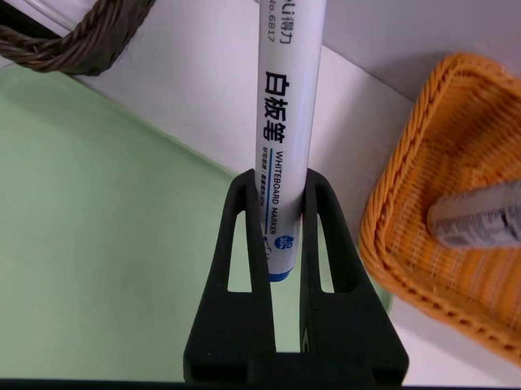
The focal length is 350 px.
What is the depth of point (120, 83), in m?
0.308
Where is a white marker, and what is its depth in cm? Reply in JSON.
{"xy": [291, 30], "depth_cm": 8.1}
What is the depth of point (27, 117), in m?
0.286
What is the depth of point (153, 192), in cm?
29.4
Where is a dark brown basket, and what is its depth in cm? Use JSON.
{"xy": [83, 53], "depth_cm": 20.8}
